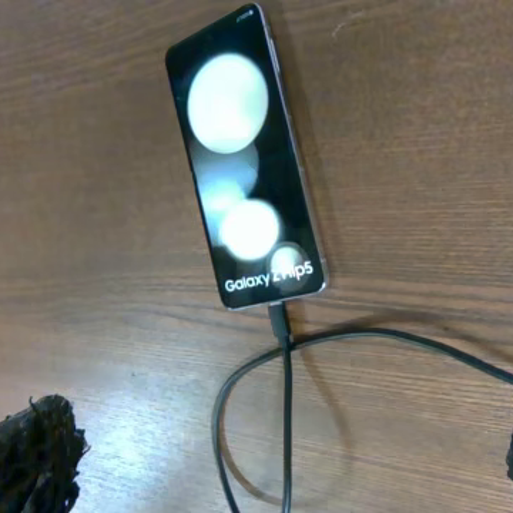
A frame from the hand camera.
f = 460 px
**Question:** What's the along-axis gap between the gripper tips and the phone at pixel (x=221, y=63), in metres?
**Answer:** 0.22 m

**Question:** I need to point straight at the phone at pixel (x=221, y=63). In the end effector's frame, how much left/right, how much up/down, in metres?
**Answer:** left: 0.05 m, up: 0.06 m

